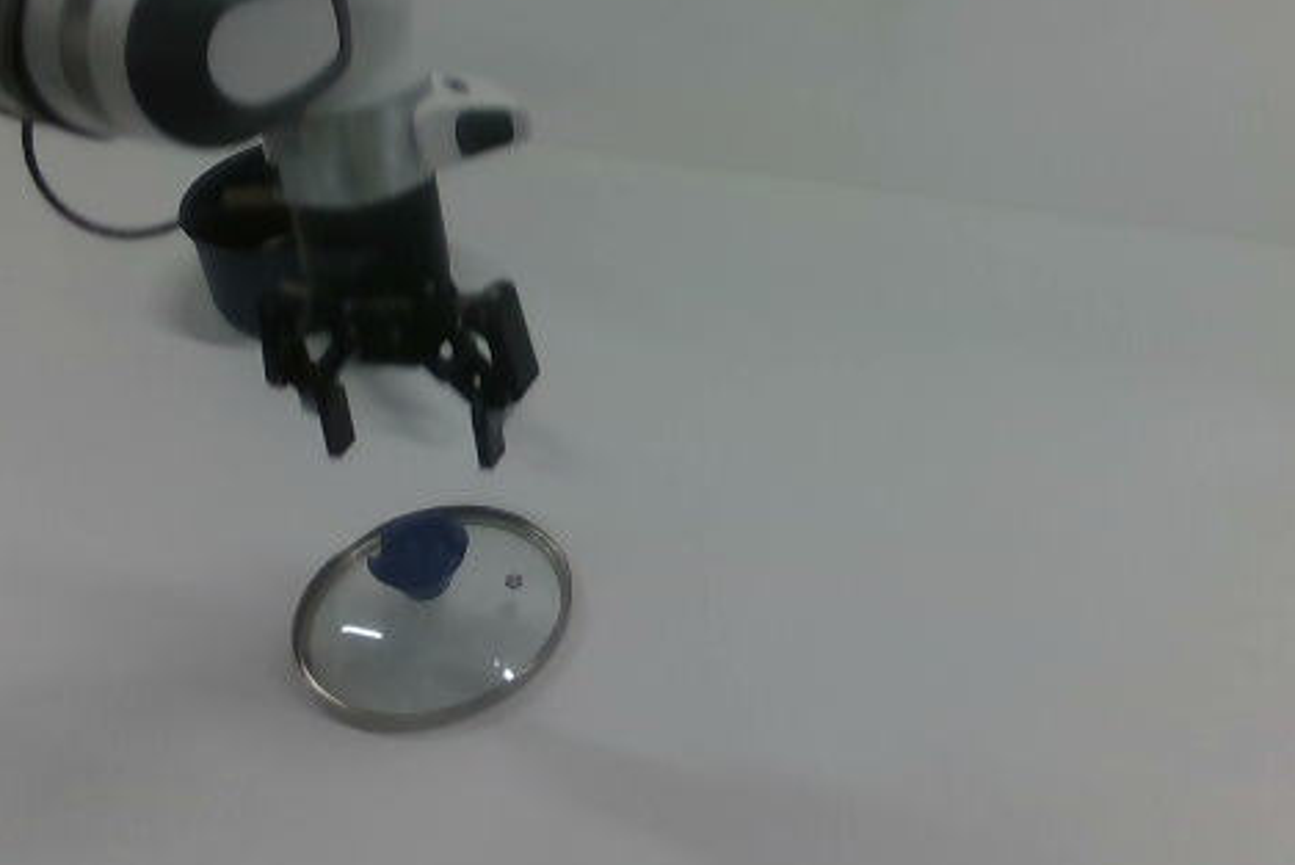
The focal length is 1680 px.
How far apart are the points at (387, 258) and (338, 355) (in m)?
0.08
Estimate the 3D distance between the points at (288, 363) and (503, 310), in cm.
13.3
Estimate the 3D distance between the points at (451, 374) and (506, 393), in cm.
3.0
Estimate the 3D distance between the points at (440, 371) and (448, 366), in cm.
0.6
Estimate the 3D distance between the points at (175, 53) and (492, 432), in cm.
28.8
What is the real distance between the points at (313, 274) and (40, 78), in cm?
17.2
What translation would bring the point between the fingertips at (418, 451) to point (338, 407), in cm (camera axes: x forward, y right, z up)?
0.3, -4.5, 2.4
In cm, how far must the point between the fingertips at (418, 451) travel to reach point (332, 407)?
5.3
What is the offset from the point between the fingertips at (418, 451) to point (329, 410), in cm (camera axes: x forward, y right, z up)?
-0.6, -4.8, 2.3
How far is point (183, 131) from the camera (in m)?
0.71
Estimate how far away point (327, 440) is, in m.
0.92
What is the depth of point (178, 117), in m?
0.71
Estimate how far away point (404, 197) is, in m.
0.84
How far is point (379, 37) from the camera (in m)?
0.79
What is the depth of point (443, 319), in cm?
86.1
